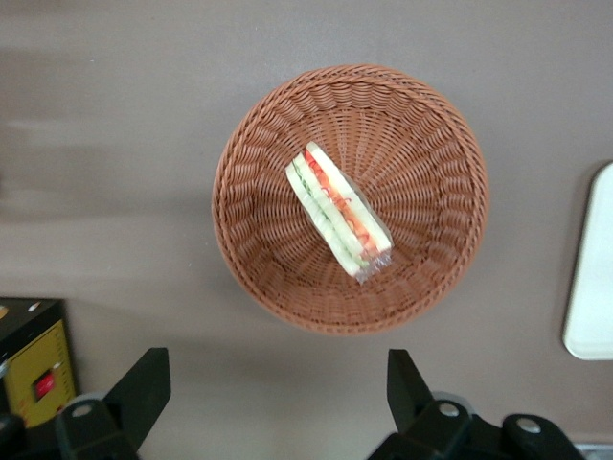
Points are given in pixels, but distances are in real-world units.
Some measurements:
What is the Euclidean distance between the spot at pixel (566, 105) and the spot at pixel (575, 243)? 6.7 inches
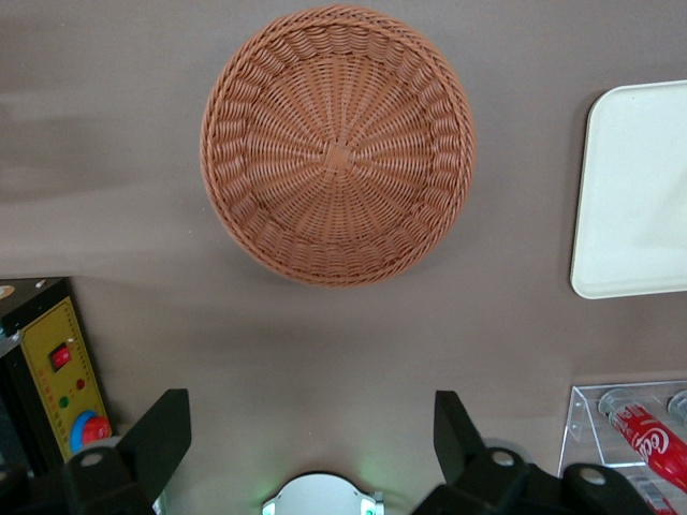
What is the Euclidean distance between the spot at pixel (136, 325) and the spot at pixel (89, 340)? 2.9 inches
